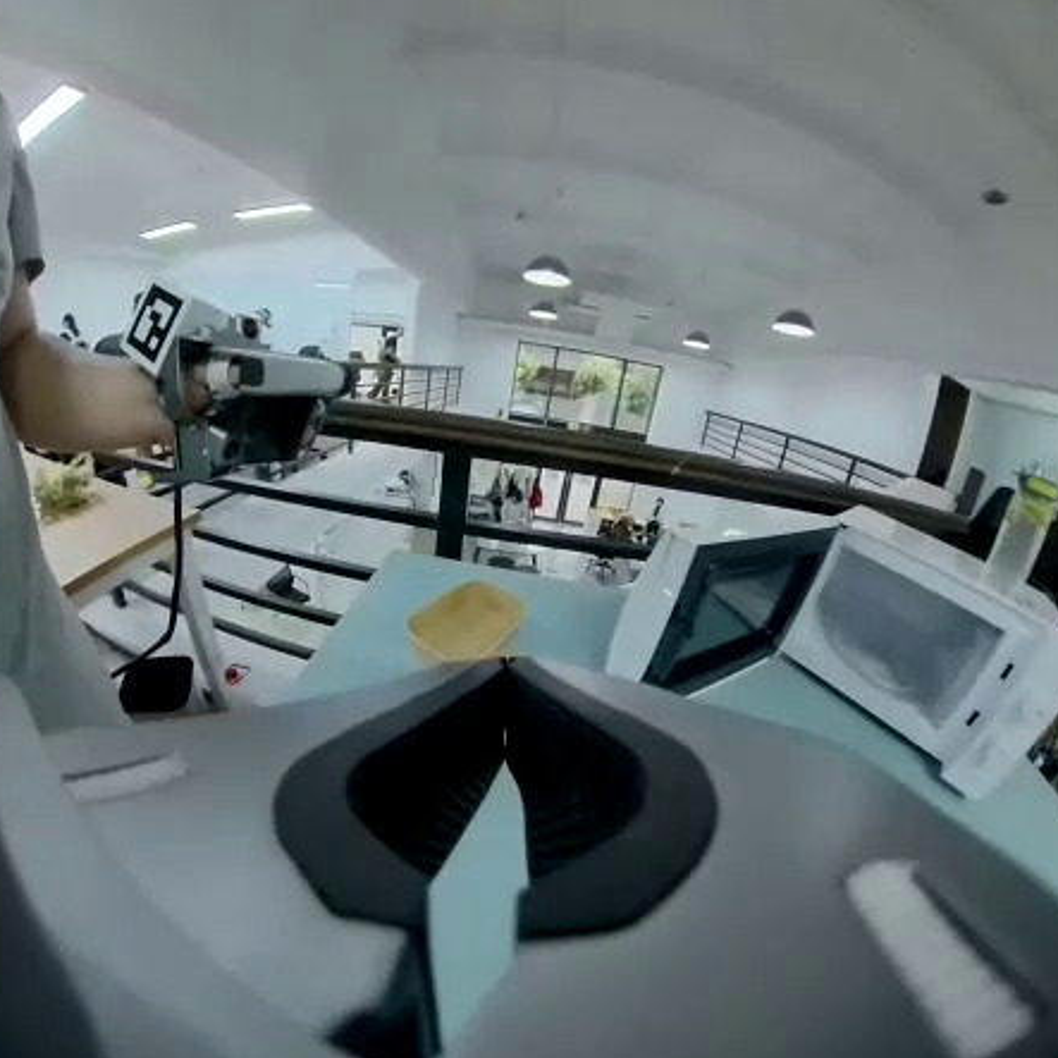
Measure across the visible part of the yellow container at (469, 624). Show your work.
Physical span ≈ 17.3 cm
Edge pixels: (410, 633), (527, 610)
Apparent span = √((527 − 410)² + (633 − 610)²) = 119 px
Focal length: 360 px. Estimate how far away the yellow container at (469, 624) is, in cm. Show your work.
Depth = focal length × physical span ÷ apparent span = 360 × 17.3 ÷ 119 = 52.3 cm
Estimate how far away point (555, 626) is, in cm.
56.3
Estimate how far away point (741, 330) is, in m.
6.328
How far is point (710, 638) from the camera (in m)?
0.392
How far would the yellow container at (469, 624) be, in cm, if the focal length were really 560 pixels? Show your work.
Depth = focal length × physical span ÷ apparent span = 560 × 17.3 ÷ 119 = 81.4 cm
